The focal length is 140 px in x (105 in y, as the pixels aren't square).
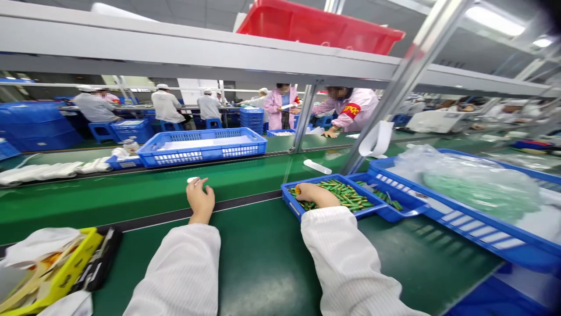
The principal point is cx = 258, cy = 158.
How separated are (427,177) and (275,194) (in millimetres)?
594

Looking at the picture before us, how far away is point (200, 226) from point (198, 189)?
0.126 meters

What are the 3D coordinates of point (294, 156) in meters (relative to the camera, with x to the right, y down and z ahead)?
(0.233, -0.015, 0.889)

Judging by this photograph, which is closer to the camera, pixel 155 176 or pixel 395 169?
pixel 395 169

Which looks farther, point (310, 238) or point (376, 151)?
point (376, 151)

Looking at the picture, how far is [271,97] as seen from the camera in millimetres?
1768

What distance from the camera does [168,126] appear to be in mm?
3389

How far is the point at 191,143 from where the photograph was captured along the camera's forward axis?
960mm

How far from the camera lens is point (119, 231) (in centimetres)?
34.7

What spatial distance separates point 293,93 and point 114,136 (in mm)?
3479

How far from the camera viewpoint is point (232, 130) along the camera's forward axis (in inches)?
40.98

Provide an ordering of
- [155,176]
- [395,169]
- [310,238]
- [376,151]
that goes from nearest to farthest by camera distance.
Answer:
[310,238], [376,151], [395,169], [155,176]

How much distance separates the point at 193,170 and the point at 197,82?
486.2 centimetres

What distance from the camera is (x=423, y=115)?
5.602 ft

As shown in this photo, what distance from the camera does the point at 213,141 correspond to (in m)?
1.000

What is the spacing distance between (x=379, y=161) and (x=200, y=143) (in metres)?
0.997

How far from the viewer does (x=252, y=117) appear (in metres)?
3.101

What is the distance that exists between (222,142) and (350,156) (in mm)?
820

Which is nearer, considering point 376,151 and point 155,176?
point 376,151

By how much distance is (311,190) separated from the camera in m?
0.321

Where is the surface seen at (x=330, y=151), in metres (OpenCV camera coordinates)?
(0.807, -0.108, 1.542)

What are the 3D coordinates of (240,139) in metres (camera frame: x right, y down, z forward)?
(-0.145, -0.198, 1.066)

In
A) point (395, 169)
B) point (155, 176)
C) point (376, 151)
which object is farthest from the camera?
point (155, 176)
